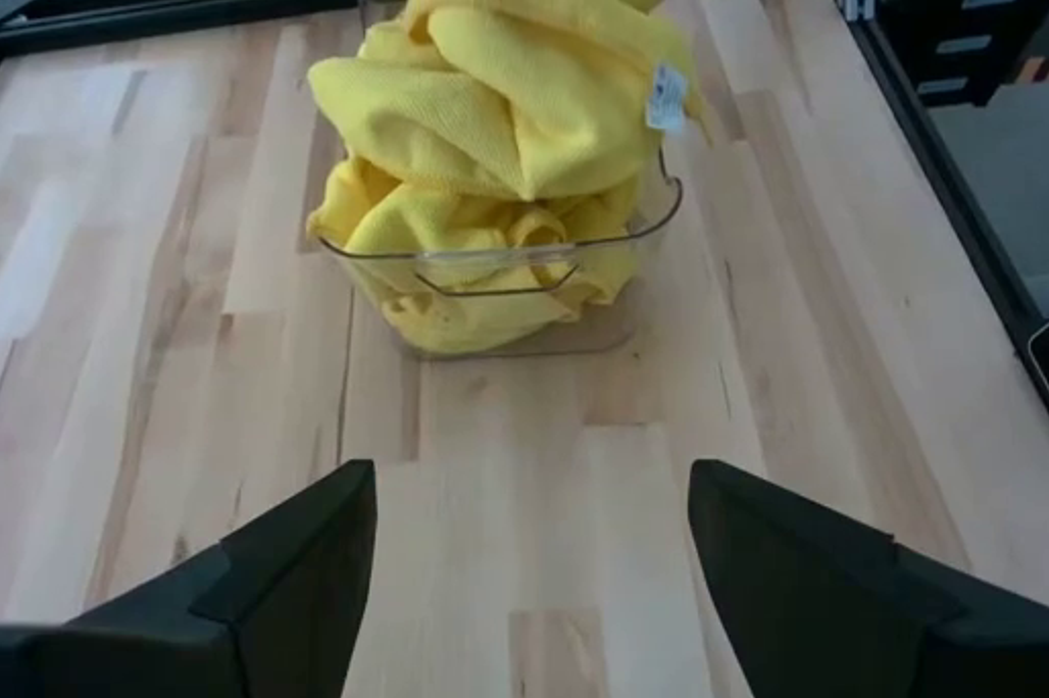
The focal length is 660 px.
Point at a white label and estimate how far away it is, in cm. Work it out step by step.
Position in the image: (668, 92)
Edge pixels: (663, 129), (676, 67)
Span in pixels = √((676 − 663)² + (129 − 67)²) = 63 px
True span ≈ 2.6 cm
Distance from the camera = focal length × true span ÷ span in pixels = 660 × 2.6 ÷ 63 = 27.2 cm
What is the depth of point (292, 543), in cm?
7.4
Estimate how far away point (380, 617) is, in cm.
31.5
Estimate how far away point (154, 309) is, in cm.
43.1
